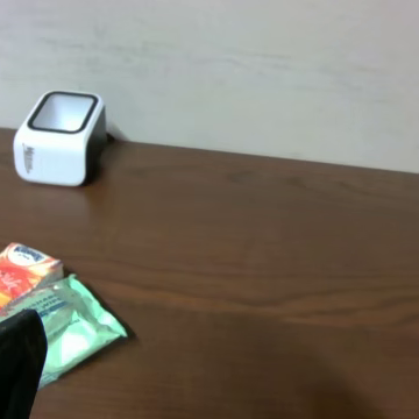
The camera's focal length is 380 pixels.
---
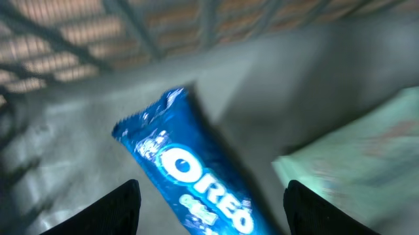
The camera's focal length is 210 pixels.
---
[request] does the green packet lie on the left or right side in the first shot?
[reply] left
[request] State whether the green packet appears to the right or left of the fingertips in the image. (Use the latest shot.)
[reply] right
